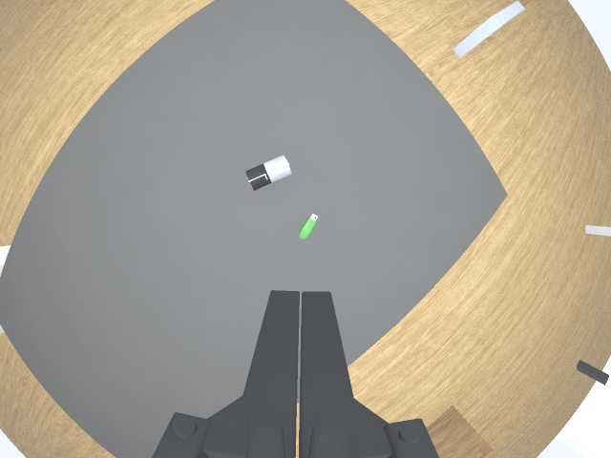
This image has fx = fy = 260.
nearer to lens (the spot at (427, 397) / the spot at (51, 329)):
the spot at (51, 329)
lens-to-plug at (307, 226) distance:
32 centimeters
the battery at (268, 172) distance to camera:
29 centimeters
